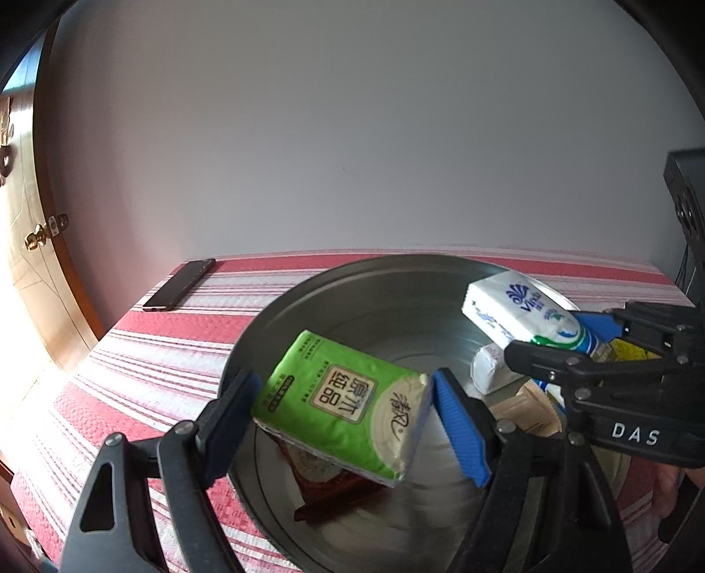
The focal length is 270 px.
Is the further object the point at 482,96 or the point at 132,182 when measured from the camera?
the point at 132,182

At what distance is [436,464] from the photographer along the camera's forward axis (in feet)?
0.459

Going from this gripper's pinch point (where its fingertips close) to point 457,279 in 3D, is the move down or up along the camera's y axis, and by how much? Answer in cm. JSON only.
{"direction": "up", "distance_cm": 5.5}

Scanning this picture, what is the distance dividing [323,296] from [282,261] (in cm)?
22.6

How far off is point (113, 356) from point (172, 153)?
0.360 metres

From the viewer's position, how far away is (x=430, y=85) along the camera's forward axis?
27.5 centimetres

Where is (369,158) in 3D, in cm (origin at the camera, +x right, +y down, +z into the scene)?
(3.6, -20.9, 35.6)

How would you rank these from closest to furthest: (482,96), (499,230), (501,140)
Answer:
(482,96) → (501,140) → (499,230)

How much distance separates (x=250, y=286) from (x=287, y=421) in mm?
297

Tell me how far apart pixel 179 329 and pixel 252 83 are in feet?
1.212

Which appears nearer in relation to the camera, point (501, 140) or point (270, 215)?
point (501, 140)

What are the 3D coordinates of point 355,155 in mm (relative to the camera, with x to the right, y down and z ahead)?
(17, -213, 355)

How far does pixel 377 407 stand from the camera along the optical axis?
9.4 cm

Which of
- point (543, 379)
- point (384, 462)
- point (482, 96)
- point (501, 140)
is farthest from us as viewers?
point (501, 140)

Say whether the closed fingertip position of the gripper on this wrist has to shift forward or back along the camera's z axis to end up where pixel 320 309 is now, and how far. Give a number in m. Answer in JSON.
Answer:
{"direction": "forward", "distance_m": 0.088}

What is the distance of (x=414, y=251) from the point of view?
0.418 m

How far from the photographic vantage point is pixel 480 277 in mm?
223

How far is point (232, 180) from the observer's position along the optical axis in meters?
0.393

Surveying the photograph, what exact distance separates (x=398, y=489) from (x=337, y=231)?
377mm

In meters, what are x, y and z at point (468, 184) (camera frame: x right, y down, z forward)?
(0.190, -0.180, 0.355)

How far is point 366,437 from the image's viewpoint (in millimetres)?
87

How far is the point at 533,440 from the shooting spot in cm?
6.1

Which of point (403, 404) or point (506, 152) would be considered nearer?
point (403, 404)

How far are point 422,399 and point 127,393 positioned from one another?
0.914 ft

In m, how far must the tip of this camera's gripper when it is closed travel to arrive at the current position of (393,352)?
0.093

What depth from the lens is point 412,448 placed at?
0.085 meters

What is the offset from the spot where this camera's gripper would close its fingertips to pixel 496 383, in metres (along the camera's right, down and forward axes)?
(0.108, 0.023, 0.034)
